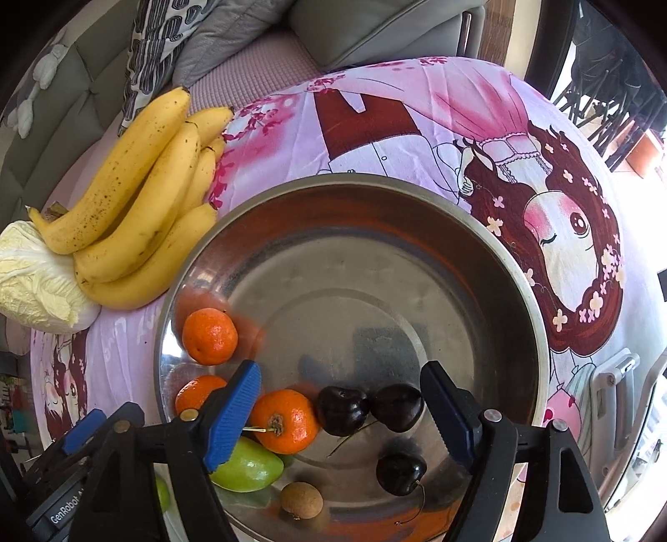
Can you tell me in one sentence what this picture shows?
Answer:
A gripper reaches over a large metal bowl holding several fruits, with bananas and a pale leafy vegetable beside it on a pink cloth printed with cartoon figures.
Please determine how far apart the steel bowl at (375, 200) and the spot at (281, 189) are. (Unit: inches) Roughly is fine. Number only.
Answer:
2
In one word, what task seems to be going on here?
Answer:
Sorting
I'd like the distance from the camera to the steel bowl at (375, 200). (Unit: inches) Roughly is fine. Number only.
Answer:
5
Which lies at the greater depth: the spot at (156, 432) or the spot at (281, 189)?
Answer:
spot at (281, 189)
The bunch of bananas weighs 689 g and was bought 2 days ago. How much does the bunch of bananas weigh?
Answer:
The bunch of bananas weighs 689 g.
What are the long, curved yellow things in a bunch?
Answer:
They are bananas.
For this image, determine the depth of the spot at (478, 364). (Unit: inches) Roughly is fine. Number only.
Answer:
5
